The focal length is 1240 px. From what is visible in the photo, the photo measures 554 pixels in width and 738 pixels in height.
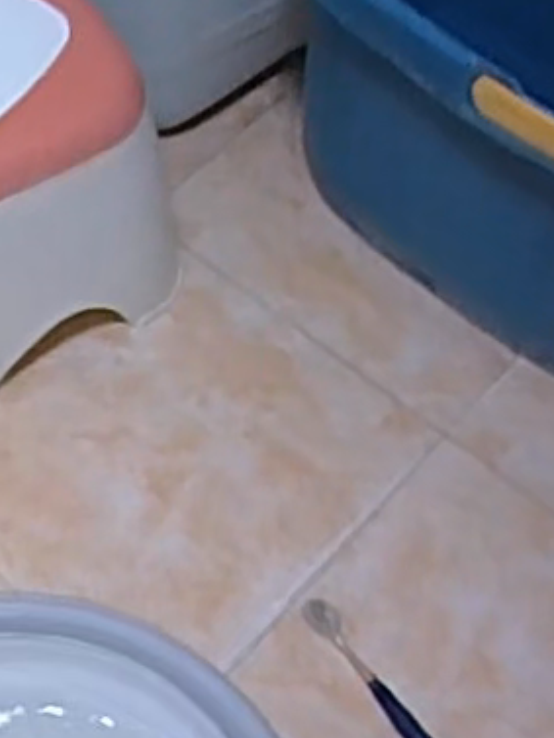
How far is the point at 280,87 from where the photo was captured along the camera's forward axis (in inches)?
41.79

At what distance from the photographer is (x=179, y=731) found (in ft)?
2.267

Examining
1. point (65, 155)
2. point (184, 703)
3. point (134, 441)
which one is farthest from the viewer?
point (134, 441)

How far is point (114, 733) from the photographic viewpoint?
70.0 cm

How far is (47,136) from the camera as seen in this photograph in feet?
2.561

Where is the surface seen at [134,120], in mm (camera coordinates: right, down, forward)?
(-93, -158, 812)

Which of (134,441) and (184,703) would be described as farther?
(134,441)

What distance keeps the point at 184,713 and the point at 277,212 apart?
0.454 meters

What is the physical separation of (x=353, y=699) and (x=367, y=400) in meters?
0.228

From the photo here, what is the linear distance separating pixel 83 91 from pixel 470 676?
0.450 meters

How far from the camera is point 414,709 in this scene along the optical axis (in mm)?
795

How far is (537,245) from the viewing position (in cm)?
86.2

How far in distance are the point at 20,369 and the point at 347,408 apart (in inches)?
9.50

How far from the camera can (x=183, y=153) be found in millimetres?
1062

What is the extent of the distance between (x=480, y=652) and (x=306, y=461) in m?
0.180

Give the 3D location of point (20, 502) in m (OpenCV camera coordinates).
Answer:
(-0.180, 0.093, 0.856)

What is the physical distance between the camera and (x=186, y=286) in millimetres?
956

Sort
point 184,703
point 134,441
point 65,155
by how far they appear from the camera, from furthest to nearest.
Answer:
point 134,441
point 65,155
point 184,703

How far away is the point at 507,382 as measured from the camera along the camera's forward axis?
0.927 metres

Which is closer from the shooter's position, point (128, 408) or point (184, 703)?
point (184, 703)

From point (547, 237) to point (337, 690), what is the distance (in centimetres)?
32.9

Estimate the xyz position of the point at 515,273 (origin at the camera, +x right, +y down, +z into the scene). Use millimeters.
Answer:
(165, -65, 895)

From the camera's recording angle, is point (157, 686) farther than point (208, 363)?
No
